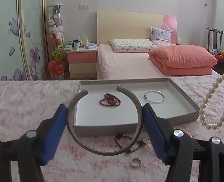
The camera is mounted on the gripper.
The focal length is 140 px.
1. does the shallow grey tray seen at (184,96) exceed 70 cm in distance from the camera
No
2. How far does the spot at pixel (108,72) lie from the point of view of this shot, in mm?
1334
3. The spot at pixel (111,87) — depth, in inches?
18.3
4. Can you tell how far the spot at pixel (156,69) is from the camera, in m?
1.430
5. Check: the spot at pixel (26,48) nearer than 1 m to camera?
No
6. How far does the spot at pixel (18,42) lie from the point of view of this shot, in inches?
46.7
